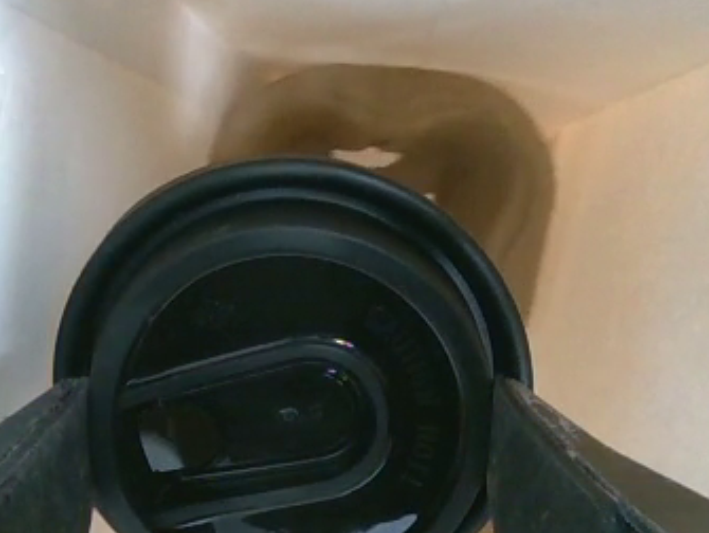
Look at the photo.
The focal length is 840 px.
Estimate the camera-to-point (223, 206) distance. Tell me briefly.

The camera is 13.5 centimeters from point (223, 206).

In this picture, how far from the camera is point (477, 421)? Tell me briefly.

Depth: 13.8 centimeters.

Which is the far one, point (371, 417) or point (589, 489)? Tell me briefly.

Point (371, 417), it's more distant.

